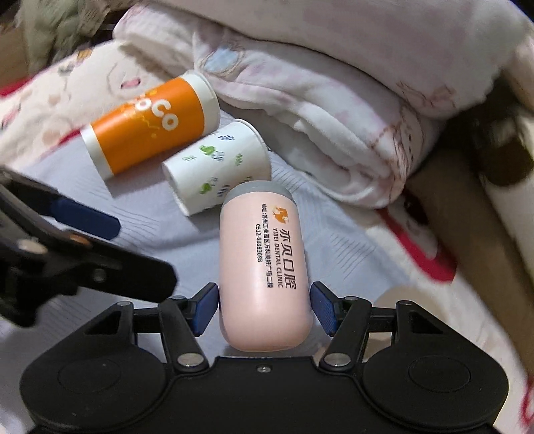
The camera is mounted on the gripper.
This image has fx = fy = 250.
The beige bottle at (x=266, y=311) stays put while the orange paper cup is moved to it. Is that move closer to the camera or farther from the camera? Closer.
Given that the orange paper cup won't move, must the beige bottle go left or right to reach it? Left.
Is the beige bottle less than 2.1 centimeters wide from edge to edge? No.
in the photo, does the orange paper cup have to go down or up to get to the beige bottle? Down.
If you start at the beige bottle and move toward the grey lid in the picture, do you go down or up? Up.
